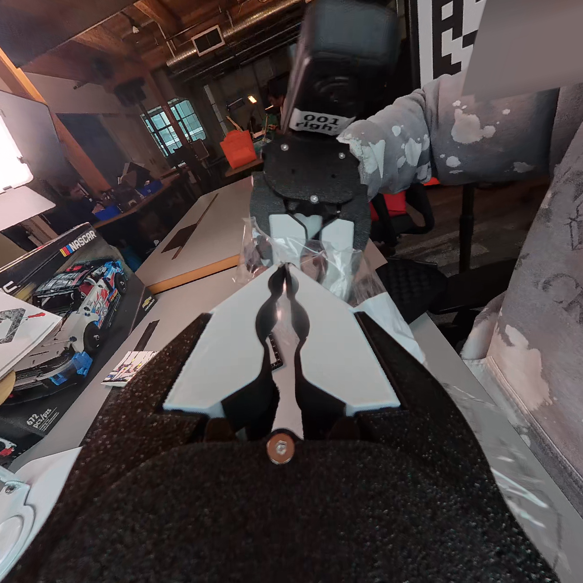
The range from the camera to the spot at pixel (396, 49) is 4 in.
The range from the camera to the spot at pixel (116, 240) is 114 in.
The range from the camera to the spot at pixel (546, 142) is 11 in.
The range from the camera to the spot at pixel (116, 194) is 111 in.
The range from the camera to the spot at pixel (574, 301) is 9 in.
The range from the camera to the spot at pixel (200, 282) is 29 in.
